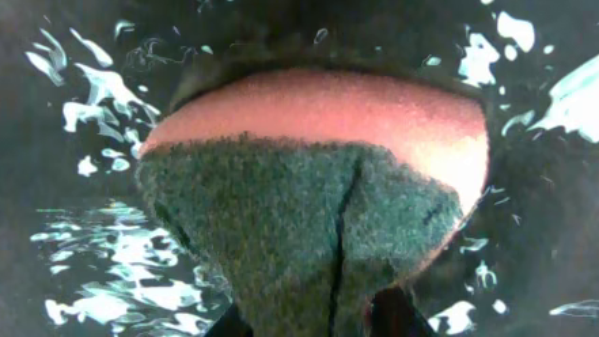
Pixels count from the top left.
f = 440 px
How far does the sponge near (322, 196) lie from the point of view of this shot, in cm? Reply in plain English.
Approximately 6.7 cm.
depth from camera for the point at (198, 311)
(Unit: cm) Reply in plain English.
It's roughly 9.9 cm from the lens.
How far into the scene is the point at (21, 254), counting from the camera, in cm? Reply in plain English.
Around 10.3 cm.
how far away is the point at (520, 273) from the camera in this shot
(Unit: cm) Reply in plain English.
Looks like 8.5 cm.
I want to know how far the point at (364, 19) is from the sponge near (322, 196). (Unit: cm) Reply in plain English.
My estimate is 2.8 cm.
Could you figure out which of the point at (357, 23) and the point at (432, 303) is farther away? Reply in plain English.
The point at (432, 303) is the farther one.
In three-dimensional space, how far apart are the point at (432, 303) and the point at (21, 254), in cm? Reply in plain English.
Just about 9.1 cm.
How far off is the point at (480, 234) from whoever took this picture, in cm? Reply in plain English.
Close to 8.2 cm.
